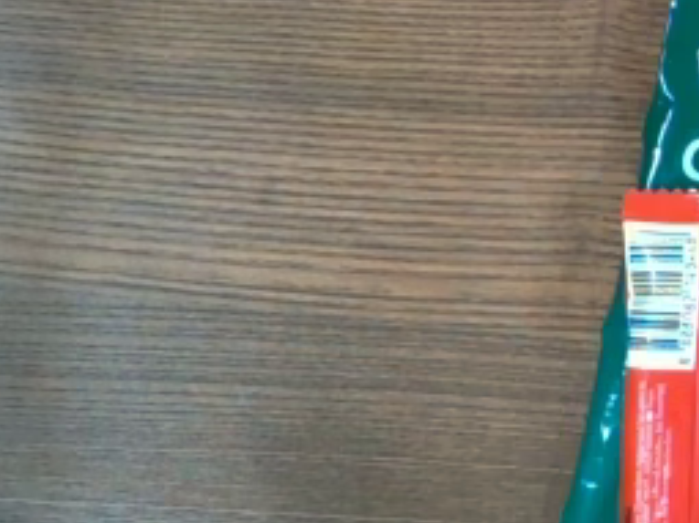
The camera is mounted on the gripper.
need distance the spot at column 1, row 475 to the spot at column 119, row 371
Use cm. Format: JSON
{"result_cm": 4.1}
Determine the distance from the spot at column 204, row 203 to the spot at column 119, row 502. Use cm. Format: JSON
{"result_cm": 7.8}
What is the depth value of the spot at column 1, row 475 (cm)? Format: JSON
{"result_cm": 21.7}
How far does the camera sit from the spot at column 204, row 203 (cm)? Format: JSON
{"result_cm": 21.8}
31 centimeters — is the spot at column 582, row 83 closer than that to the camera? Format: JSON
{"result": true}
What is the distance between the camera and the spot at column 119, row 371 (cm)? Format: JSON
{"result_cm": 21.8}
